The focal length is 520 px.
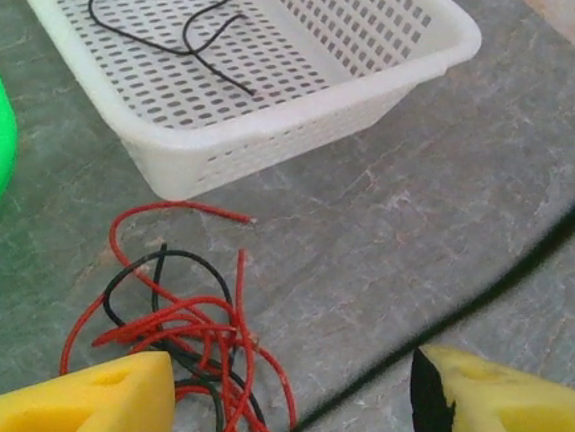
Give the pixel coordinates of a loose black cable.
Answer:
[224, 73]

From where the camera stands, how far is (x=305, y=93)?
42.1cm

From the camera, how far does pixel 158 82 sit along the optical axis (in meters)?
0.389

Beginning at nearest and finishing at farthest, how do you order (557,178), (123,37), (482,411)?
(482,411), (123,37), (557,178)

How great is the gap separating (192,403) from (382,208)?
0.617ft

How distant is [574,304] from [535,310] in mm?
34

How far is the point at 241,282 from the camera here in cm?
29.1

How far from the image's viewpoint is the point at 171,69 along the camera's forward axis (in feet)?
1.314

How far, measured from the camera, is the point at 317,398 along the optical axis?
11.45 inches

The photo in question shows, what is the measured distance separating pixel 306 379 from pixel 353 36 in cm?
27.4

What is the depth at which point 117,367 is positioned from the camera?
0.282ft

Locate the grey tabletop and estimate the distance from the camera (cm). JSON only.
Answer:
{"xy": [463, 195], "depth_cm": 40.6}

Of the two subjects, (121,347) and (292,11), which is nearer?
(121,347)

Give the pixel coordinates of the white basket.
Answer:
[304,135]

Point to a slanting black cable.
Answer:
[555,228]

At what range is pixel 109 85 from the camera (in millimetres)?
243

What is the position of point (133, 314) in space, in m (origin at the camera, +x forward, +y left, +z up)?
(0.292, 0.086, -0.055)

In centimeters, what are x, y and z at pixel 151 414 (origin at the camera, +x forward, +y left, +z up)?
(8.6, 2.2, -3.2)

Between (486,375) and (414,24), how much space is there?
13.73 inches

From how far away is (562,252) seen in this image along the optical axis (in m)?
0.397

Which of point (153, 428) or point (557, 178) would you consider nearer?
point (153, 428)
